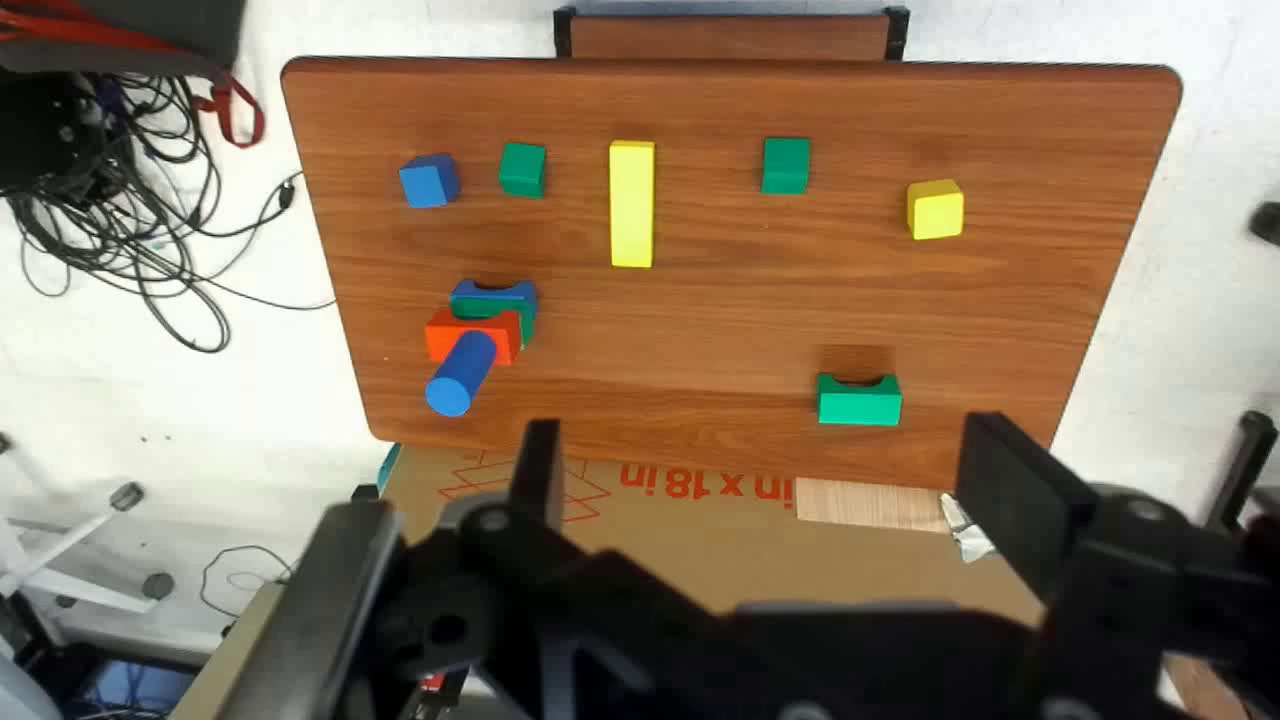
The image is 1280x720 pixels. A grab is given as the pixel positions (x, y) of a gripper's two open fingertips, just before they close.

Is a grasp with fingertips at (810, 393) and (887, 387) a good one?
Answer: No

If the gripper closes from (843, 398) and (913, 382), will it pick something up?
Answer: No

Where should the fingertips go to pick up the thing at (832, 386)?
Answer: [[803, 401], [911, 380]]

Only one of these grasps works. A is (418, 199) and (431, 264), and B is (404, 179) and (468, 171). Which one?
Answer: B

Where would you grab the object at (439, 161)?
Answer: [[431, 123], [439, 223]]

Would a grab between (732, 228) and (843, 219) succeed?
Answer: No

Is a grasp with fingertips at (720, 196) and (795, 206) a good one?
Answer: No

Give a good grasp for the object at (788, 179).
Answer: [[747, 167], [822, 172]]

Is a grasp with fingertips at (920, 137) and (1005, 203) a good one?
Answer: No

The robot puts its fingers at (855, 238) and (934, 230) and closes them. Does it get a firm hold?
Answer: No

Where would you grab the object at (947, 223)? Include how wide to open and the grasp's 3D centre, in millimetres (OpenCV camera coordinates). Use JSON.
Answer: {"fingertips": [[889, 206], [972, 200]], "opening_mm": 52, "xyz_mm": [194, -106, 491]}

